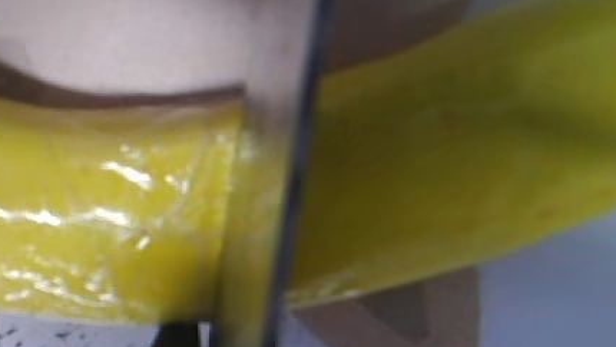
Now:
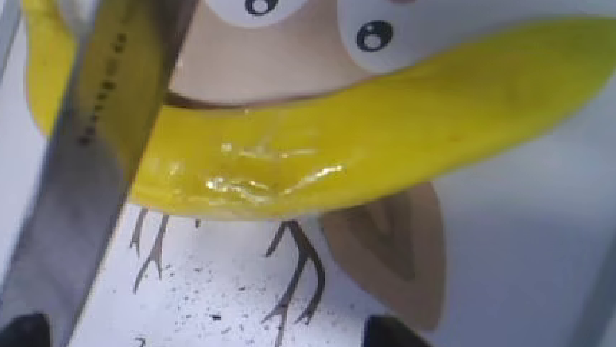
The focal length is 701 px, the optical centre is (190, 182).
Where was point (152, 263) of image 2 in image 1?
out of view
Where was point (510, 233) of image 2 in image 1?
[586, 259]
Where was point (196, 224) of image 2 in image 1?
hidden
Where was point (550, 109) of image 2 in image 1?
out of view
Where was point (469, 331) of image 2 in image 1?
out of view
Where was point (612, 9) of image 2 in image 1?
out of view
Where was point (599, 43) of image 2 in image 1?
out of view
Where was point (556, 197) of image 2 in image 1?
out of view
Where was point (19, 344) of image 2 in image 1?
on the gripper
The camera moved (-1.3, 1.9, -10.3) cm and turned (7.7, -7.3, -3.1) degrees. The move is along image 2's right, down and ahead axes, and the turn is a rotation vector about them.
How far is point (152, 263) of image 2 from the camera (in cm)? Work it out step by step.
In image 1: out of view, so can't triangulate
Depth ≈ 24.7 cm
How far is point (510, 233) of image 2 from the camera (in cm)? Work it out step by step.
In image 1: (586, 259)
Lens distortion: small
With the camera's turn undone = (586, 259) rotated by (-7.7, 7.3, 3.1) degrees = (719, 394)
Disparity in x = 719 − 510 = 209 px
Pixels from centre = 719 − 190 = 529 px
Depth = (focal length × move right − pixels from centre × move ahead) ÷ disparity = (701 × (-1.3) − 529 × (-10.3)) ÷ 209 = (-911.3 − (-5448.7)) ÷ 209 = 4537.4 ÷ 209 = 21.7 cm
